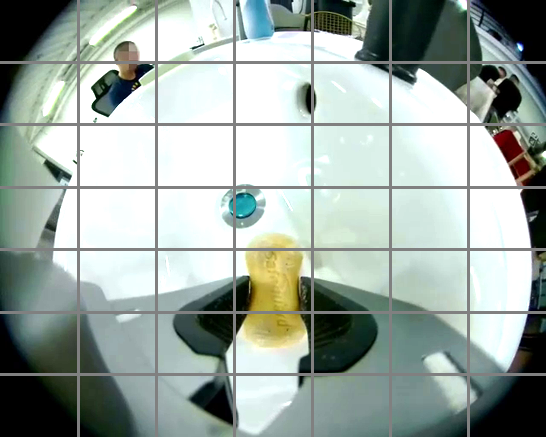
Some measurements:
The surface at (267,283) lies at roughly 3.6 inches from the camera.
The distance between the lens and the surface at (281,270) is 3.7 inches.
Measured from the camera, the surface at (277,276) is 3.6 inches away.
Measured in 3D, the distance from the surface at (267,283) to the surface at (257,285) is 0.4 inches.
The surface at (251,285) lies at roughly 3.7 inches from the camera.
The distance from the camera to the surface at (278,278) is 3.6 inches.
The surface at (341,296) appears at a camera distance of 2.4 inches.
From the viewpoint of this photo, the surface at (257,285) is 3.7 inches away.
